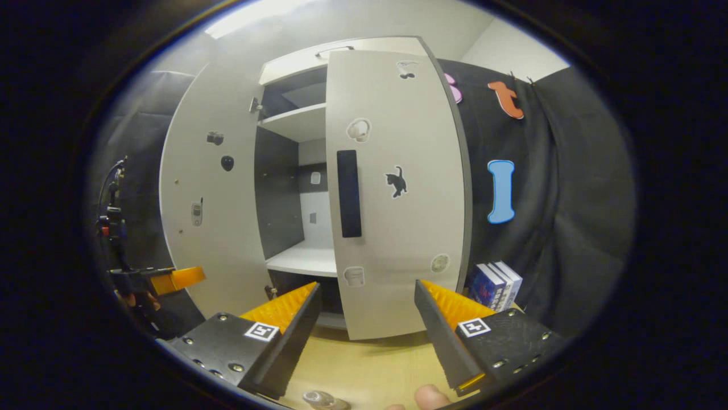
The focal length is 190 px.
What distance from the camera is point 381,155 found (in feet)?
0.994

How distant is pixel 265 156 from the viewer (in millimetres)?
467

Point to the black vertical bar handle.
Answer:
[348,193]

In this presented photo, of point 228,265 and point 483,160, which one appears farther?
point 483,160

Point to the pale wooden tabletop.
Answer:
(369, 364)

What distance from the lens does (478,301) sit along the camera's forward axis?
1.396 feet

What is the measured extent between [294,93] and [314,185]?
419 millimetres

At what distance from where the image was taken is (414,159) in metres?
0.307

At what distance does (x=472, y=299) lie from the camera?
47.5 cm

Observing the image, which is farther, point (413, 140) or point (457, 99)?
point (457, 99)

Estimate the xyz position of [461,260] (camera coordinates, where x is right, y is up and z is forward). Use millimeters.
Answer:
(207, -125, 335)

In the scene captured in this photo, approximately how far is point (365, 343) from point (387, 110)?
0.703 meters

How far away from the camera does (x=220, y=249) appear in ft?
0.953

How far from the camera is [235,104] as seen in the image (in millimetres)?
289

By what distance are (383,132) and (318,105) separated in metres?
0.223

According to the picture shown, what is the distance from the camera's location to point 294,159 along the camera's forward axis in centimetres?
64.8

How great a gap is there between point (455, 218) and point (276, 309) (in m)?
0.334

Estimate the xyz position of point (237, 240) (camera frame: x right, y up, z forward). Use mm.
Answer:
(-303, -85, 350)

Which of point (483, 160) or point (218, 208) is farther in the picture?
point (483, 160)

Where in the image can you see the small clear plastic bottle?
(321,399)
